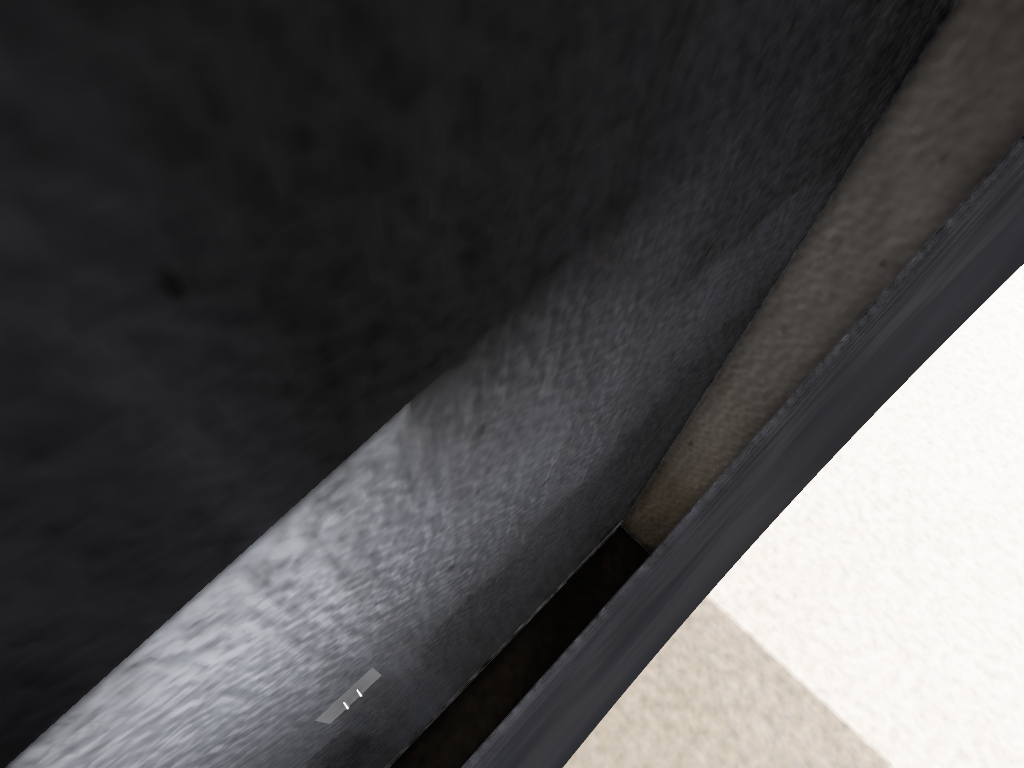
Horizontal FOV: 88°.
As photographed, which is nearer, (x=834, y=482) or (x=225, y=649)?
(x=225, y=649)

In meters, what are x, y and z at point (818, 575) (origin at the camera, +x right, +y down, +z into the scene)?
(1.108, 0.692, 1.909)

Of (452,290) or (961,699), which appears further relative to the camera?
(961,699)

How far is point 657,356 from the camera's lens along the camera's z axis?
667mm

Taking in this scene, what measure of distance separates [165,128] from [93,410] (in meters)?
0.091

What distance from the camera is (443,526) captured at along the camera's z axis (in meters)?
0.486

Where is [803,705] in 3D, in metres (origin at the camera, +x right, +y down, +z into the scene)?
(0.921, 1.015, 1.668)

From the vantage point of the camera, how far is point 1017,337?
266.6cm

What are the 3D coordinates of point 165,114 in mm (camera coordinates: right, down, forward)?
(-85, -66, 129)

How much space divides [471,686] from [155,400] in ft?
5.703

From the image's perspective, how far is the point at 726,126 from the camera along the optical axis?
0.371 meters

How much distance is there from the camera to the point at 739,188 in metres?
0.478

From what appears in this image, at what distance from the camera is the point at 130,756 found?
0.331 meters

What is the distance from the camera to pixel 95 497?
0.186m

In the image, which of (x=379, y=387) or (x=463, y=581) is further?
(x=463, y=581)

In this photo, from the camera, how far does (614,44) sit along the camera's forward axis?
23.1 cm

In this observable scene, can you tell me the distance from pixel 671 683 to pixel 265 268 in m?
1.897

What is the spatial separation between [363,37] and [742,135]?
0.345 m

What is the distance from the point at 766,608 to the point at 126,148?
2134mm

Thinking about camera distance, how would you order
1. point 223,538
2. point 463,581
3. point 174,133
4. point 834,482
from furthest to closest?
point 834,482, point 463,581, point 223,538, point 174,133

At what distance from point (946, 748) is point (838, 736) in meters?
0.333

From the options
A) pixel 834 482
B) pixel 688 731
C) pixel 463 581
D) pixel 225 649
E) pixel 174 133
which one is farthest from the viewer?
pixel 834 482

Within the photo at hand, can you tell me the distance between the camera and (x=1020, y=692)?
1727 millimetres
